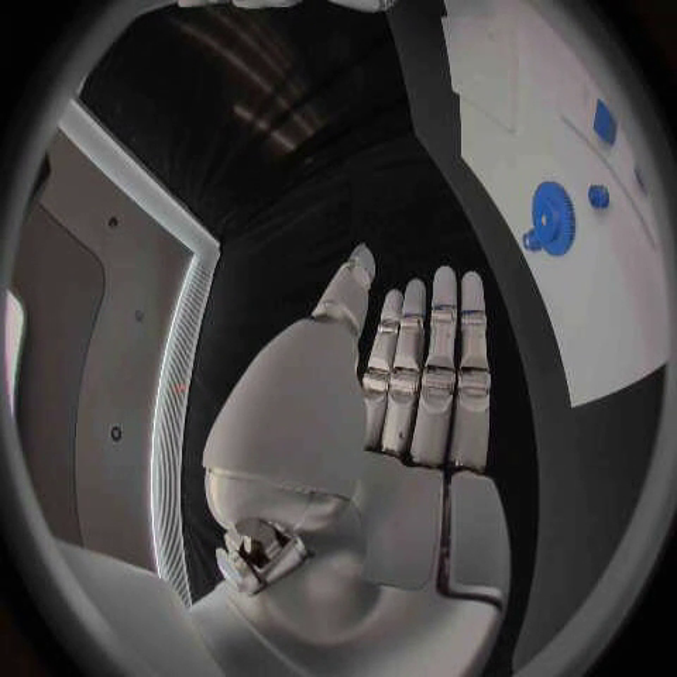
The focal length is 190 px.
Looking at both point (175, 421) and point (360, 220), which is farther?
point (175, 421)

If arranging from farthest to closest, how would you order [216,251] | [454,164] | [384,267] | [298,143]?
[216,251], [298,143], [384,267], [454,164]

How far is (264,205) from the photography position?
140.3cm

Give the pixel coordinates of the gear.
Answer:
(552, 217)

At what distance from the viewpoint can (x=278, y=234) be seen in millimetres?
1162

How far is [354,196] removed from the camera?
93.9 cm

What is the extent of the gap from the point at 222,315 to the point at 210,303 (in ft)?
0.935

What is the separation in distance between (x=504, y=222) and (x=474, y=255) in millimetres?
452

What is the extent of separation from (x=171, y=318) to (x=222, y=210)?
848 mm

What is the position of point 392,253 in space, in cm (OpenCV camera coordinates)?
(21.4, -28.5, 75.3)

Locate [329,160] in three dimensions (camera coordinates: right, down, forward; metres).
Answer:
(-0.082, -0.997, 1.124)

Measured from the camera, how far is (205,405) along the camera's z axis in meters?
1.108

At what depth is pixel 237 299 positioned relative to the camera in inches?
46.91

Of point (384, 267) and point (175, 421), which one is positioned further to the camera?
point (175, 421)

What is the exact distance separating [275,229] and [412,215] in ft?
2.947

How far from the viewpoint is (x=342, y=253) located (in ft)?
2.856

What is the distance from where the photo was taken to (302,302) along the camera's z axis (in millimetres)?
904

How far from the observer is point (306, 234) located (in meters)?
1.027
